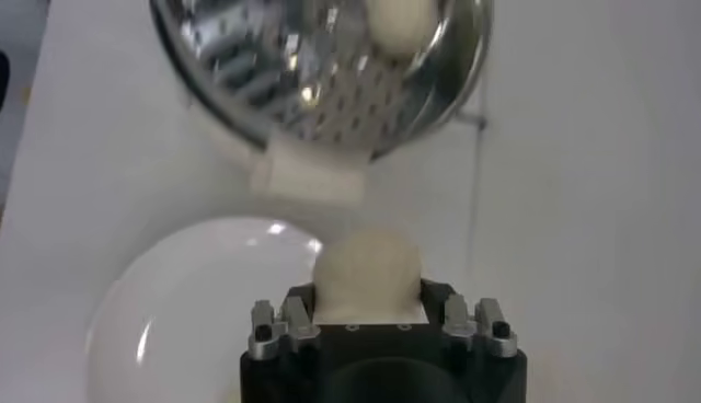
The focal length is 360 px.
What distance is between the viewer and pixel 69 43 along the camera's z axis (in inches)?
15.25

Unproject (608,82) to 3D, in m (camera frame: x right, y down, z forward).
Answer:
(0.430, -0.212, 0.602)

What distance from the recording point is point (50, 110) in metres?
0.378

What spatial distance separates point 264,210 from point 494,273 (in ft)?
1.185

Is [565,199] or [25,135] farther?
[565,199]

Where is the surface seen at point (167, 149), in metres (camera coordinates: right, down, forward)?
(-0.215, -0.068, 0.414)

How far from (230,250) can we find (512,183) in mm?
431

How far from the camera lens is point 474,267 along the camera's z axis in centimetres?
56.1

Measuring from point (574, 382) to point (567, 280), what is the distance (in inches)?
5.65

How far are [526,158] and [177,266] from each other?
0.520 m

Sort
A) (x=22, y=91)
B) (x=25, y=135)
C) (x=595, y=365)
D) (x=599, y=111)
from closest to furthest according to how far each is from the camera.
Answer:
1. (x=25, y=135)
2. (x=595, y=365)
3. (x=599, y=111)
4. (x=22, y=91)

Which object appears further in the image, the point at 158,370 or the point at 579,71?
the point at 579,71

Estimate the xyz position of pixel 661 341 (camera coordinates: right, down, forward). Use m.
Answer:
(0.461, 0.199, 0.535)

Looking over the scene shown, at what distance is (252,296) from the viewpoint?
436 mm

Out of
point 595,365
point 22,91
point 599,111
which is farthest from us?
point 22,91

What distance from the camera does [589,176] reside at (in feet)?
1.970

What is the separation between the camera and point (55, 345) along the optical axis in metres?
0.366

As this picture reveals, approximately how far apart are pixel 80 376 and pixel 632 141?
848 millimetres

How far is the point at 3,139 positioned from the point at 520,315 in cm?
105.8

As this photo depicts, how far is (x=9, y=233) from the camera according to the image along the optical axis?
0.358 meters

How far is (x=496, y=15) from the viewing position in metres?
0.583

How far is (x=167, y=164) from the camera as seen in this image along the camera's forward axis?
413 mm

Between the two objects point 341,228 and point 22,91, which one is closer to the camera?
point 341,228
